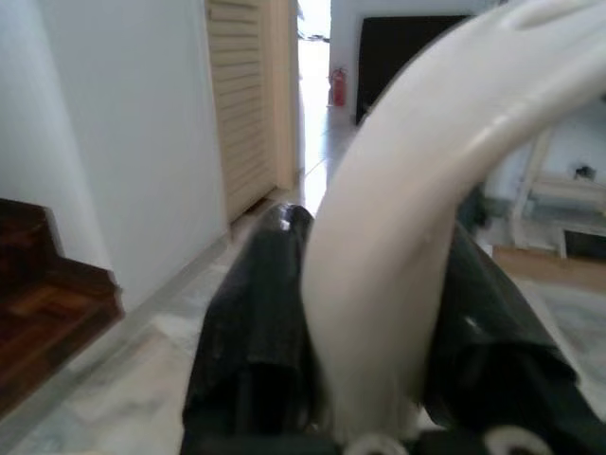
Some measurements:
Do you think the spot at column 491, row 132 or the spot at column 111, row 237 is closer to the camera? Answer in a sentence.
Of the spot at column 491, row 132 and the spot at column 111, row 237, the lower depth value goes to the spot at column 491, row 132.
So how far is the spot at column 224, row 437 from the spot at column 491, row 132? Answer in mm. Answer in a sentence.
The direct distance between the spot at column 224, row 437 and the spot at column 491, row 132 works out to 70 millimetres.
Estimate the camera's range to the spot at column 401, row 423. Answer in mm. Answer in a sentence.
From where the picture was taken, the spot at column 401, row 423 is about 67 millimetres away.
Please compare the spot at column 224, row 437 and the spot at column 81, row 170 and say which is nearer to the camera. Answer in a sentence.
Of the spot at column 224, row 437 and the spot at column 81, row 170, the shallower in depth is the spot at column 224, row 437.
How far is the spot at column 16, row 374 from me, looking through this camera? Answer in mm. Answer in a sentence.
The camera sees the spot at column 16, row 374 at a depth of 792 millimetres.
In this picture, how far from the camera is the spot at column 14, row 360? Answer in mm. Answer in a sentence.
The estimated depth of the spot at column 14, row 360 from the camera is 804 millimetres.
